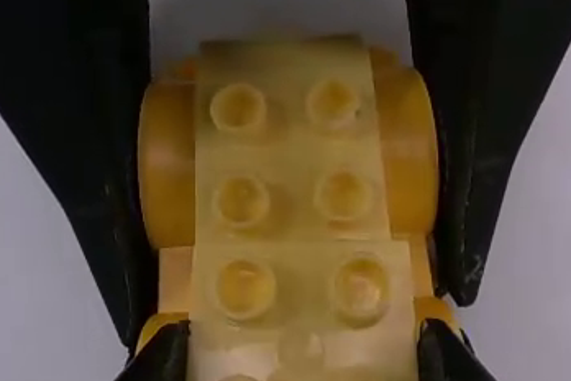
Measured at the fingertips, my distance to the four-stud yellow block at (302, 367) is 0.9 cm.
